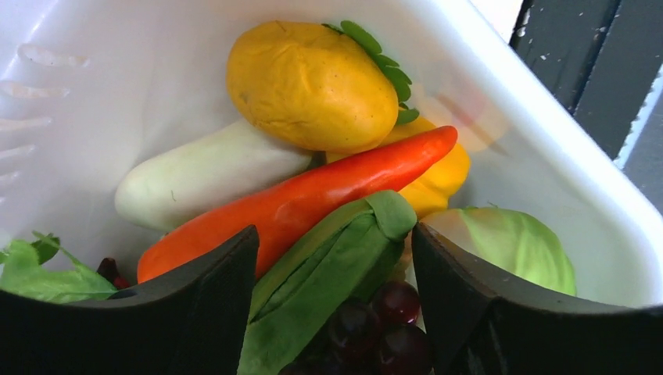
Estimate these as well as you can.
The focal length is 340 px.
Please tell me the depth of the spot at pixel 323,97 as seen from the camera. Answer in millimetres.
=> 140
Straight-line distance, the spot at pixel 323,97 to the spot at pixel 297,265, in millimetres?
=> 69
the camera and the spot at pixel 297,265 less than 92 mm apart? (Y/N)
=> N.
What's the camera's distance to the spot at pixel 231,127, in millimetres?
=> 195
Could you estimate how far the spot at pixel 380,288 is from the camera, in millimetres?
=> 130
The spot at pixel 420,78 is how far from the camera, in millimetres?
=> 146
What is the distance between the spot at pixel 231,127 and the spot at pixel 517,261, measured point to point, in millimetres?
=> 162
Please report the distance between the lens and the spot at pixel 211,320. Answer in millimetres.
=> 85
